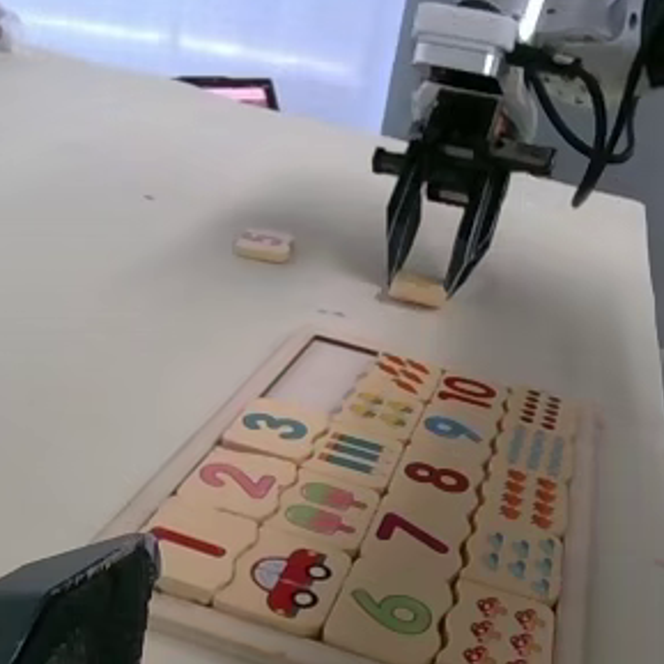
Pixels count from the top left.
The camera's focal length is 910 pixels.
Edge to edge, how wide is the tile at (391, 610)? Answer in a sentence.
To fit around the tile at (391, 610), the fingers should spread 0.027 metres.
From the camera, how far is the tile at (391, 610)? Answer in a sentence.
In this image, the depth of the tile at (391, 610) is roughly 0.231 metres.
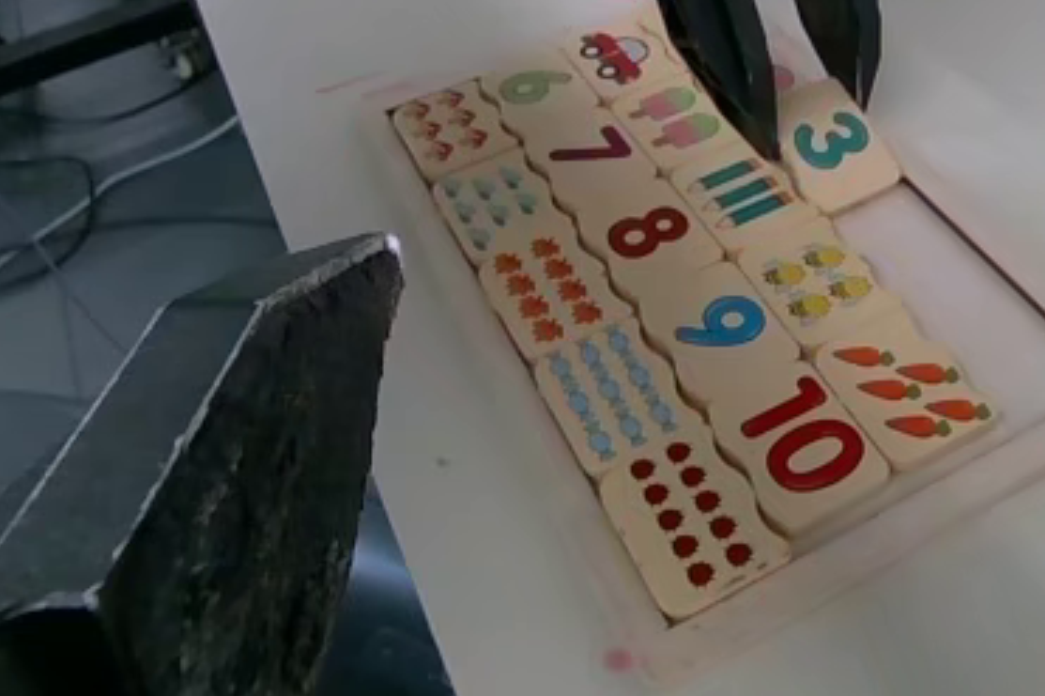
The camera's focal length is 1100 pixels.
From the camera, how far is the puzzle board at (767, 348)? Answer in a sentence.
In this image, the depth of the puzzle board at (767, 348) is roughly 0.255 metres.
